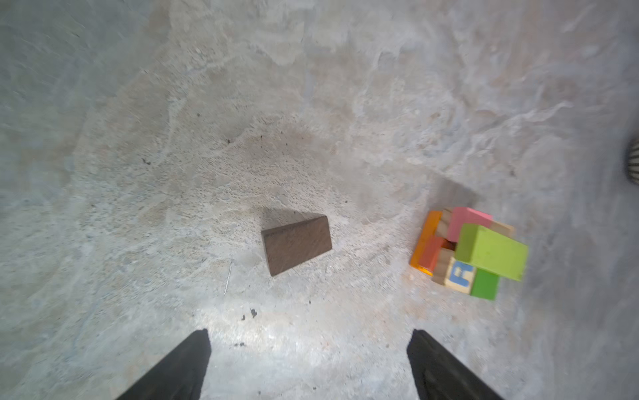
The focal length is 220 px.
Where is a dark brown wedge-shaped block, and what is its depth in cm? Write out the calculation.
Pixel: (297, 244)
Edge pixels: (266, 253), (330, 237)
Apparent span = sqrt((330 - 266)^2 + (253 - 237)^2) = 66 px
Real span ≈ 5.8 cm
Depth = focal length * real span / apparent span = 220 * 5.8 / 66 = 19.3 cm
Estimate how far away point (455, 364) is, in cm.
7.3
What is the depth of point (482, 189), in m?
0.254
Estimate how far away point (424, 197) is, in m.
0.232
